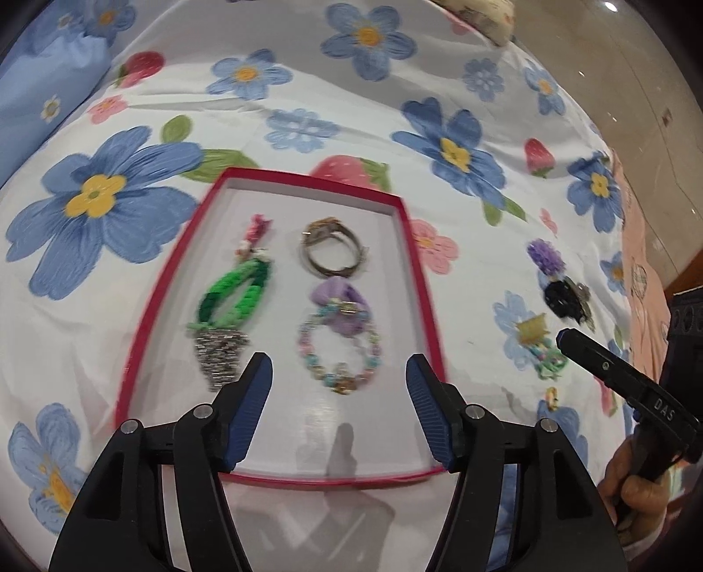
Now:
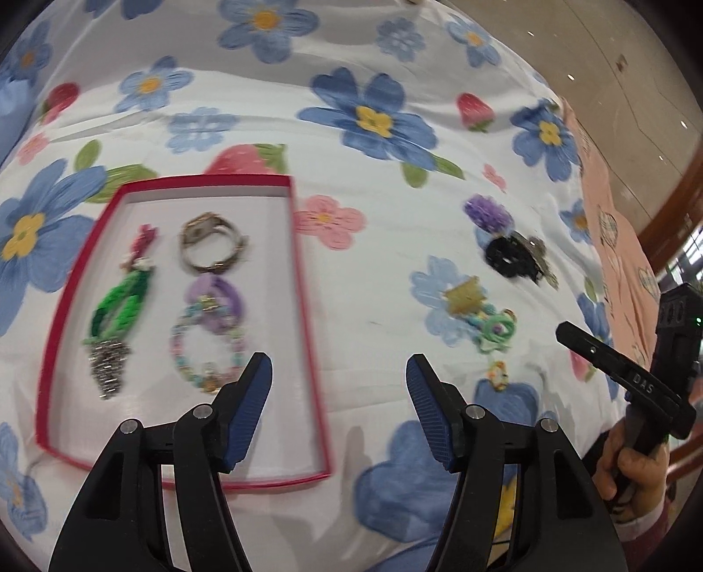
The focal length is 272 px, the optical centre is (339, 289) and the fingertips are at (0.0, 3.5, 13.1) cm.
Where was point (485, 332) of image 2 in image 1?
[545, 362]
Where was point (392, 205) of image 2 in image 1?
[477, 239]
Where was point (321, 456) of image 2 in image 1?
[428, 456]
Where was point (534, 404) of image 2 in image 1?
[576, 427]
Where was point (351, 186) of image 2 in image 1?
[444, 216]
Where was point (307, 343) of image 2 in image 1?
[437, 355]
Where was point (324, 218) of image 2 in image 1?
[426, 242]
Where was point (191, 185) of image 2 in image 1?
[303, 186]
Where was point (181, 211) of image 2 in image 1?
[290, 209]
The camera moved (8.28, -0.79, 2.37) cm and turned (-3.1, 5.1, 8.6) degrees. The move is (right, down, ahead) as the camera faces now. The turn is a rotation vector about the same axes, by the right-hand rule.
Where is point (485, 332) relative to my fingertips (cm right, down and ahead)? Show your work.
Match in image 1: (545, 362)
Lens distortion: too large to triangulate
Depth ≈ 24.5 cm
Right of the camera ≈ 14.8 cm
Down from the camera ≈ 4.4 cm
Offset = (right, down, depth) - fingertips = (14.8, 4.4, 24.5) - (0.0, 3.5, 13.1) = (14.8, 0.9, 11.4) cm
Would the fingertips close on that exact spot? no
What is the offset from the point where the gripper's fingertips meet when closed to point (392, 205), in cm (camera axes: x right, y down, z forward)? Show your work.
Match in image 1: (477, 239)
Lens distortion: too large to triangulate
Depth ≈ 33.4 cm
Right of the camera ≈ 6.9 cm
Down from the camera ≈ -10.8 cm
Offset = (right, down, depth) - fingertips = (6.9, -10.8, 33.4) - (0.0, 3.5, 13.1) = (6.9, -14.3, 20.3) cm
Would the fingertips close on that exact spot? no
